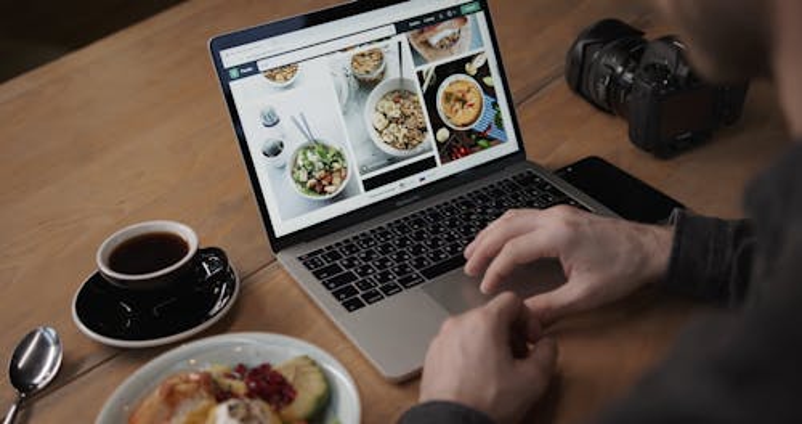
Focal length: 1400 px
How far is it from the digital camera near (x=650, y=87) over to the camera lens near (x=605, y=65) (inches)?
Straight line: 3.8 inches.
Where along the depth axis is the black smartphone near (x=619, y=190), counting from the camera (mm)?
It's 1398 millimeters away.
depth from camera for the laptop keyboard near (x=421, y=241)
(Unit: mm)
It's about 1337 millimeters away.
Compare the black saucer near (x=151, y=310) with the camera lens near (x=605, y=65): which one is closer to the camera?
The black saucer is closest.
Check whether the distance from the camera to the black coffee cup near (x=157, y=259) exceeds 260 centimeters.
no
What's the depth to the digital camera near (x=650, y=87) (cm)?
That's 142.2 centimeters.
